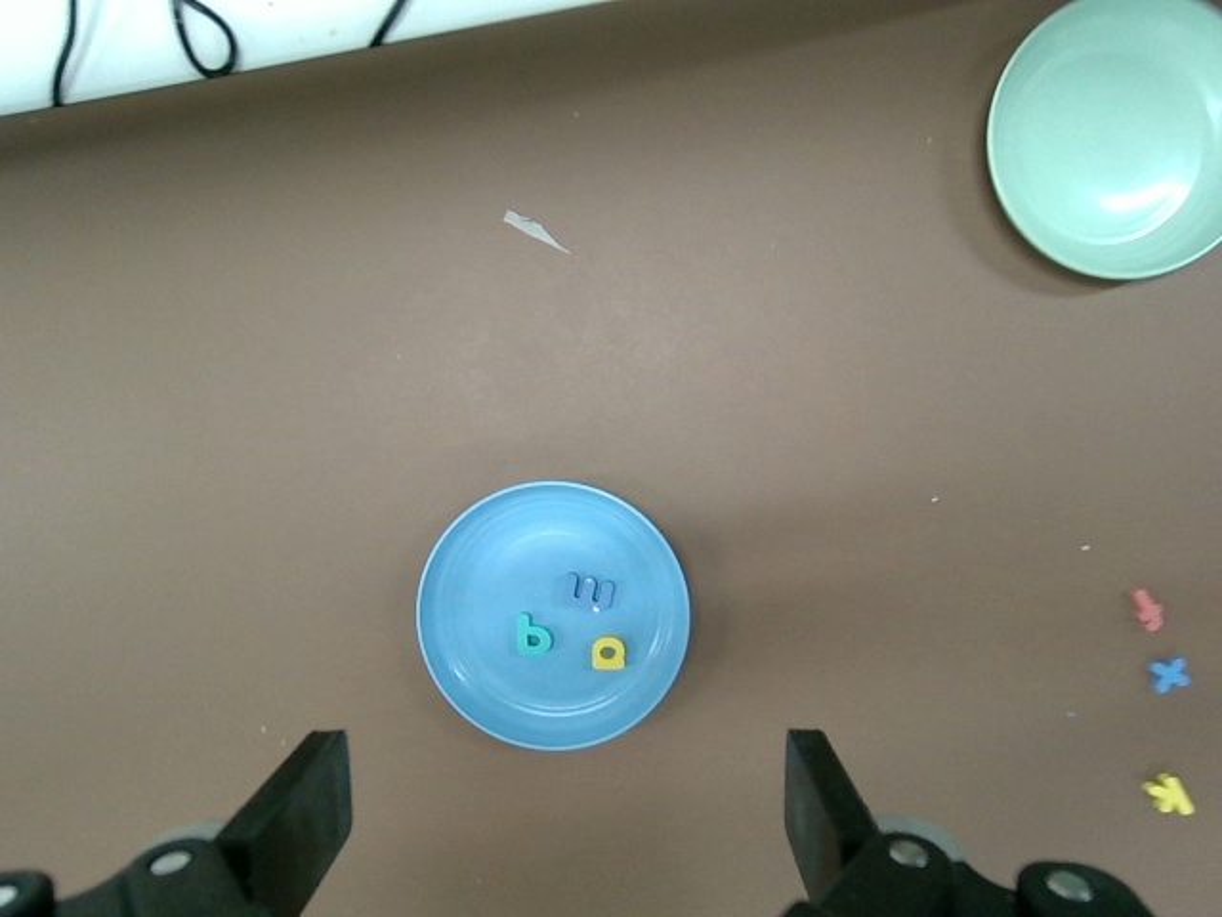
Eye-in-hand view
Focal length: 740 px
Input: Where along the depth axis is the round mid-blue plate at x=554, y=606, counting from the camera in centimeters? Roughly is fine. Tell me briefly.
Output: Looks like 55 centimetres.
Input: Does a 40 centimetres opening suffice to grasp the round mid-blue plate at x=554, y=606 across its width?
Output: Yes
